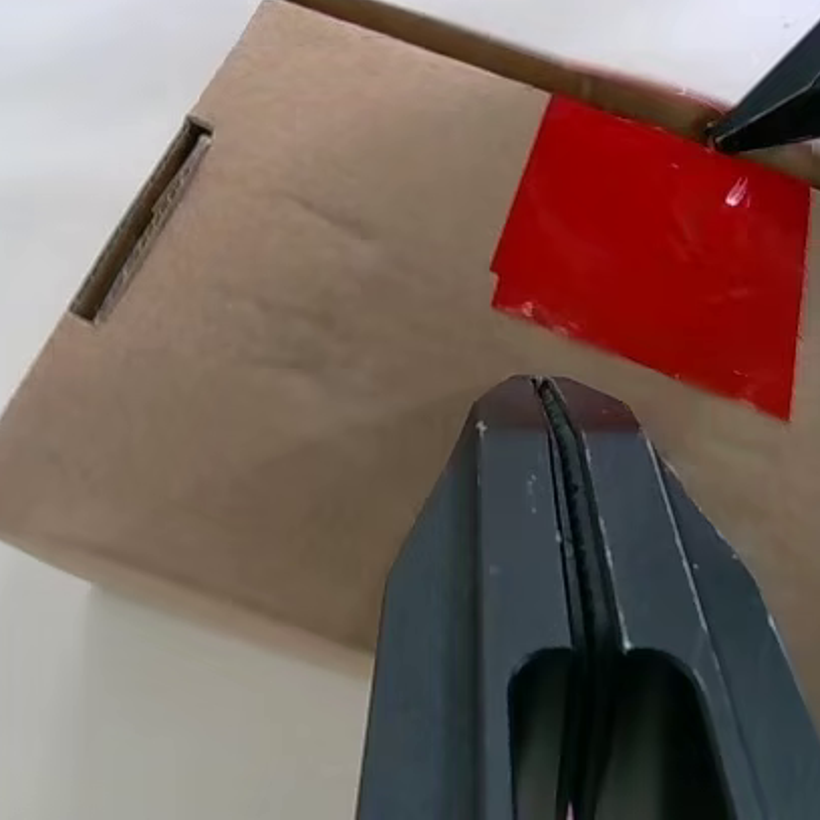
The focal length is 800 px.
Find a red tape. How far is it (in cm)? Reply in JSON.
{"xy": [663, 246], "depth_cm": 11.5}
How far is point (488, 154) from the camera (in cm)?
11.7
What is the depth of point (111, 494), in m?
0.09
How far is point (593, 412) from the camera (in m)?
0.08
